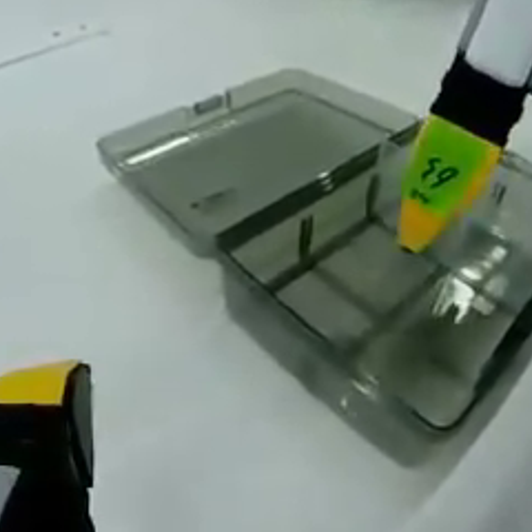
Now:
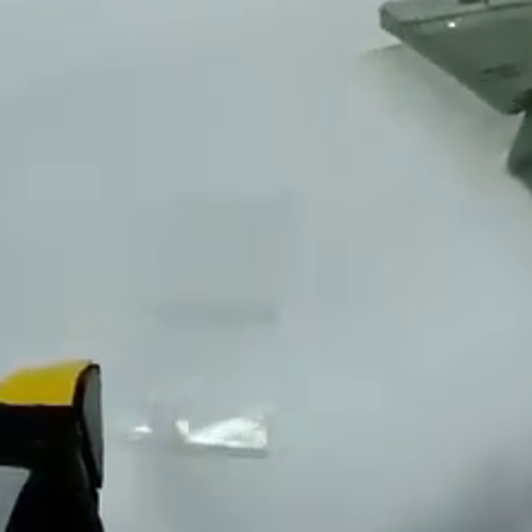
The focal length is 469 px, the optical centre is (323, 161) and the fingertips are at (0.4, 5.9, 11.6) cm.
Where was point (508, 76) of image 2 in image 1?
[212, 210]
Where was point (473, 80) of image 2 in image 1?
[177, 220]
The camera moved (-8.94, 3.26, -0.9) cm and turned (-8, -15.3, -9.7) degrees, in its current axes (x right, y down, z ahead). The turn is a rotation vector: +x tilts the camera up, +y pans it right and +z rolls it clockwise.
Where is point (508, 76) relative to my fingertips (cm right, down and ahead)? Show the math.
Same point in image 1: (212, 210)
Lens distortion: too large to triangulate
Estimated depth ≈ 23.7 cm
Right of the camera ≈ 10.1 cm
Down from the camera ≈ -4.6 cm
Offset = (right, down, depth) - fingertips = (10.1, -4.6, 23.7) - (0.4, 5.9, 11.6) = (9.7, -10.5, 12.1) cm
Between the fingers? no
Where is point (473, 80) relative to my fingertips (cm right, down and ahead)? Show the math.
Same point in image 1: (177, 220)
Lens distortion: too large to triangulate
Estimated depth ≈ 22.9 cm
Right of the camera ≈ 7.7 cm
Down from the camera ≈ -4.1 cm
Offset = (right, down, depth) - fingertips = (7.7, -4.1, 22.9) - (0.4, 5.9, 11.6) = (7.3, -10.0, 11.3) cm
Between the fingers? no
